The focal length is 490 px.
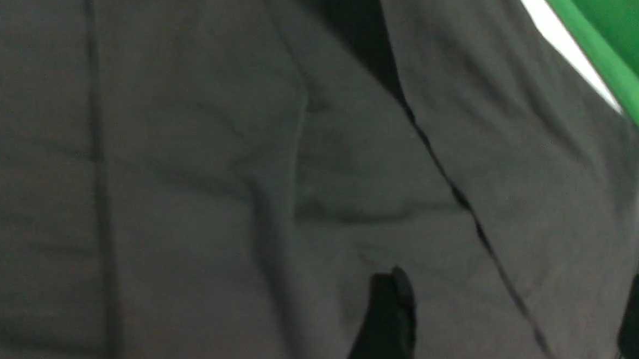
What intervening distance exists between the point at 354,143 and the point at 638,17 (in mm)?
299

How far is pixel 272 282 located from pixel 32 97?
0.18 meters

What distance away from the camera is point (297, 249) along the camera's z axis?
31.6 centimetres

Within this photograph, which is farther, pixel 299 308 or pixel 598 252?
pixel 598 252

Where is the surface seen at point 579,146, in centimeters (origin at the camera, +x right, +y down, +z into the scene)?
(22.6, -2.9, 42.4)

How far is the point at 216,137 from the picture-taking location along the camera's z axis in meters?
0.33

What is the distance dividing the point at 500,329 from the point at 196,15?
310mm

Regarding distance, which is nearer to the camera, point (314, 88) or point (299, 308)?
point (299, 308)

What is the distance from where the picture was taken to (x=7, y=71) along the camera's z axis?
0.30 metres

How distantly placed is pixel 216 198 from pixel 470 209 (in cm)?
18.7

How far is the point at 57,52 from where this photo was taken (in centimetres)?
31.7

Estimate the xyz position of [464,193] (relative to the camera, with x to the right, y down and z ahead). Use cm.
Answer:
(11.0, 1.1, 36.9)

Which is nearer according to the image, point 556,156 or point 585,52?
point 556,156

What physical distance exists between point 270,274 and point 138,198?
9.1 centimetres

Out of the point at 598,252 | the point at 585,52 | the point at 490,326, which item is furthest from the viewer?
the point at 585,52

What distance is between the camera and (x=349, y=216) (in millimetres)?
334

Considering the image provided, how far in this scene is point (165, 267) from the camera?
11.28 inches

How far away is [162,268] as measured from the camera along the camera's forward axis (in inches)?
11.26

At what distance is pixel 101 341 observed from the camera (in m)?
0.26

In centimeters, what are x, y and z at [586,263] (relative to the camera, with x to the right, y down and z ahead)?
(21.1, 6.7, 38.4)

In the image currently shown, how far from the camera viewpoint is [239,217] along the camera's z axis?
1.021ft

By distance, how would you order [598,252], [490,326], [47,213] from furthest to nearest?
1. [598,252]
2. [490,326]
3. [47,213]

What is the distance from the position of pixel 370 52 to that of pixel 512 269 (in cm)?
19.8
